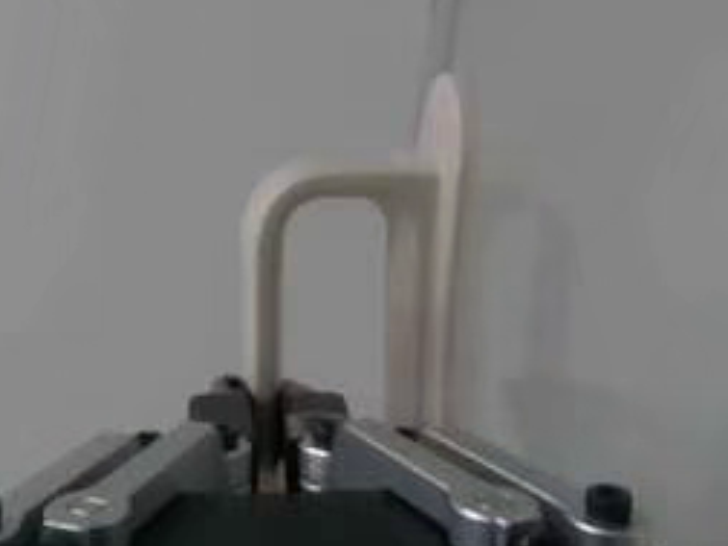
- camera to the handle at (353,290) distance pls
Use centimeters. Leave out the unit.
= 57.7
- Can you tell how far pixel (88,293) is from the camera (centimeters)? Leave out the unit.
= 56.0
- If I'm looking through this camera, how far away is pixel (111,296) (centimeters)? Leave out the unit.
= 56.2
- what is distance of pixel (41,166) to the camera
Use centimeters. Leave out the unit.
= 53.2
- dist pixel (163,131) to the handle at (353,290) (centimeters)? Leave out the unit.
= 14.8
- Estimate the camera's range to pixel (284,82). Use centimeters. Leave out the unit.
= 53.1
